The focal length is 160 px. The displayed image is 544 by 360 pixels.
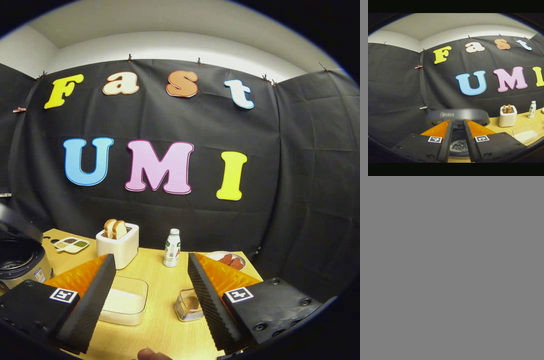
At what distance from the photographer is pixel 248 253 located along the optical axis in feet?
3.075

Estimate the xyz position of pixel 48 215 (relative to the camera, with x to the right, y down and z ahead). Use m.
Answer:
(-0.825, 0.259, 0.737)

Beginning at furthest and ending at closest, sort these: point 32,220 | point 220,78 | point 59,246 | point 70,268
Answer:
point 220,78 > point 32,220 > point 59,246 > point 70,268

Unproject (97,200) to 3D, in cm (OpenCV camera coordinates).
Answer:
(-46.0, 12.9, 80.4)

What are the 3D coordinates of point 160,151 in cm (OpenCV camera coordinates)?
(-10.3, -17.6, 86.2)

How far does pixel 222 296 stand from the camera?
70mm

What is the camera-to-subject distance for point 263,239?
93.5 cm

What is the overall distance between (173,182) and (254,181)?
51.4 centimetres

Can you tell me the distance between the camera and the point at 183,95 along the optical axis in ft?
2.984

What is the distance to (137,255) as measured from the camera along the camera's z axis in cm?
67.6

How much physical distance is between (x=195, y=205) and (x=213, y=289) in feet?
2.657

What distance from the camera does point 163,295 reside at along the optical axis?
0.406 meters

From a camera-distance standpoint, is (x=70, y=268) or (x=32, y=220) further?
(x=32, y=220)

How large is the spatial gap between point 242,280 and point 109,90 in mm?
1148

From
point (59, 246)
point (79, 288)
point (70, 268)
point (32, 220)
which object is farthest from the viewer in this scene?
point (32, 220)

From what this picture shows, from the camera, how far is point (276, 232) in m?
0.868

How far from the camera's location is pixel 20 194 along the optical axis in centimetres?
66.1

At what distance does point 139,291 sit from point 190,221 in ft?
1.767

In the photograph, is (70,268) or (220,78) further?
(220,78)

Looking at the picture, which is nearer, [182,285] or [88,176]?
[182,285]

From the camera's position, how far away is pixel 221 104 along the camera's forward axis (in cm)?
93.0

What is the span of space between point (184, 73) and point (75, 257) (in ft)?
4.660
